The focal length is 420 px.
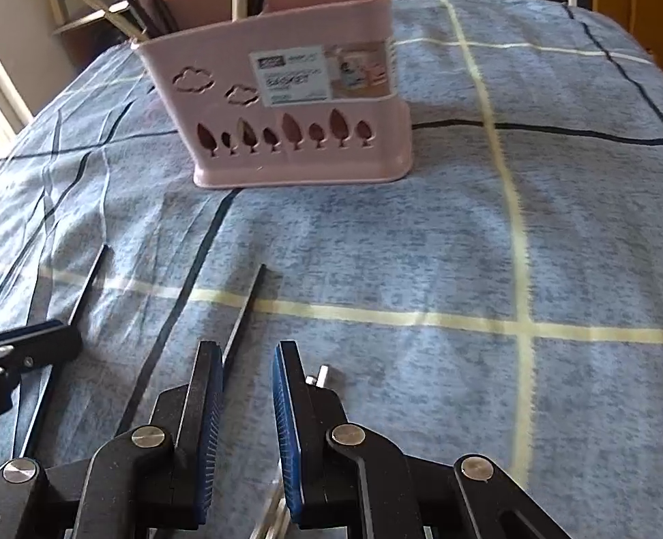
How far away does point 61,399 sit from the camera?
0.178m

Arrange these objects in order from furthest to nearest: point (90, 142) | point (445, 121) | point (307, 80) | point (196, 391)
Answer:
point (90, 142)
point (445, 121)
point (307, 80)
point (196, 391)

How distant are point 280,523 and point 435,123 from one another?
10.01 inches

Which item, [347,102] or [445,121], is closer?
[347,102]

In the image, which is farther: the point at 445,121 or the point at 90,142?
the point at 90,142

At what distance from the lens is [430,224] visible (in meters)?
0.218

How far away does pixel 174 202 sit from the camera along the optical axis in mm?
260

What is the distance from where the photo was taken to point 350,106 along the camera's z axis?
0.216 metres

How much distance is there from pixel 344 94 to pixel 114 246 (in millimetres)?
172

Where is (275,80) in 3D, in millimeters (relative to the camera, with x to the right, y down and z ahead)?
(-27, -101, 207)

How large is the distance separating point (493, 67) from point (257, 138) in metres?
0.222

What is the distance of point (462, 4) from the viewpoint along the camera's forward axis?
419 millimetres

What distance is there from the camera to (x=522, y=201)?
0.216 metres

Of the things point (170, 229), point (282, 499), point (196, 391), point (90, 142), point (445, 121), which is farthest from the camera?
point (90, 142)

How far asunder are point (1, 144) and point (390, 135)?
5.590 feet

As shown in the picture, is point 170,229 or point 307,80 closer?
point 307,80

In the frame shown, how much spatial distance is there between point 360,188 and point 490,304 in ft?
0.341

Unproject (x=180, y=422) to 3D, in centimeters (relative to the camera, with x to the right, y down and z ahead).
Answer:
(-3.1, 3.3, 8.2)

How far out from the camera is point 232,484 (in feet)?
0.489

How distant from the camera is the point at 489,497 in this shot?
65 millimetres

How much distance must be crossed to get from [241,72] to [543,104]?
223mm

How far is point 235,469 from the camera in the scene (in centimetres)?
15.3

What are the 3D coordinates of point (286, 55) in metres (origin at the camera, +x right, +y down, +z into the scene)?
(-0.019, -0.109, 0.194)
